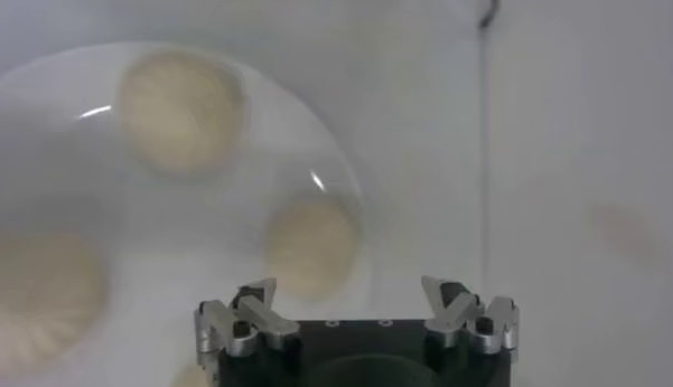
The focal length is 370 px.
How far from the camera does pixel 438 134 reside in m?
0.423

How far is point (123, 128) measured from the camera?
0.257 metres

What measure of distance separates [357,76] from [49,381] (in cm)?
34.4

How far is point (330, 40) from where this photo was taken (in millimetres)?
362

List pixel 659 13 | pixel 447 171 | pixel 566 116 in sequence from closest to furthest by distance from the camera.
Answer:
1. pixel 659 13
2. pixel 566 116
3. pixel 447 171

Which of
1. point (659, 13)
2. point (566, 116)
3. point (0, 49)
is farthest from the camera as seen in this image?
point (566, 116)

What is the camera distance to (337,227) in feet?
1.099

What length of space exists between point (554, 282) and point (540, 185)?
0.100m

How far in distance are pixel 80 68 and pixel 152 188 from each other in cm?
8.9

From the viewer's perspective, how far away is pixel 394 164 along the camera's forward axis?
39.0cm

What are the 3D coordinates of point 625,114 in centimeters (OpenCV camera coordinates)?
(25.5, -7.0, 32.8)

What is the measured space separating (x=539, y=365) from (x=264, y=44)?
413 mm

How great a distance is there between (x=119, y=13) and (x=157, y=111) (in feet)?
0.259

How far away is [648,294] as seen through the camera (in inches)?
11.99

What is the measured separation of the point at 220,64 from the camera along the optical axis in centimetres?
28.1

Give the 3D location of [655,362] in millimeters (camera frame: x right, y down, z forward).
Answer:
(258, 137, 298)

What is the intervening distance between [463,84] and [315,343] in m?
0.391

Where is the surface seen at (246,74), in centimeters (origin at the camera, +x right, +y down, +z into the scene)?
(-7.0, -9.3, 29.1)

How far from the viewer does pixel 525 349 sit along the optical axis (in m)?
0.389

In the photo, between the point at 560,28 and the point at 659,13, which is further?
the point at 560,28

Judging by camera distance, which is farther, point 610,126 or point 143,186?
point 610,126

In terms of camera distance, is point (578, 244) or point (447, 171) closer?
point (578, 244)

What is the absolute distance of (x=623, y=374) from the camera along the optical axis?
1.036 ft
